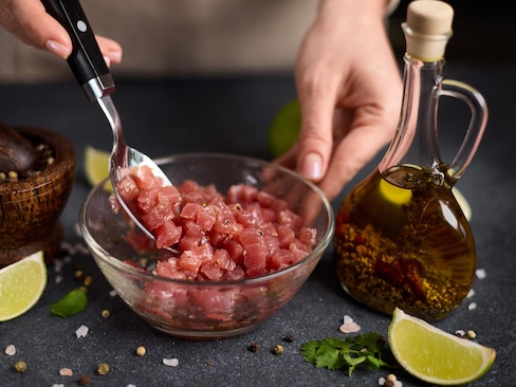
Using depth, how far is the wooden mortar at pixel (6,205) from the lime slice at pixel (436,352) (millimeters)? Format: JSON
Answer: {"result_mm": 282}
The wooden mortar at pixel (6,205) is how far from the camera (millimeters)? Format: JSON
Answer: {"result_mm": 702}
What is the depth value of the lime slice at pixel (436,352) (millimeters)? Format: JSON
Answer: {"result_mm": 655}
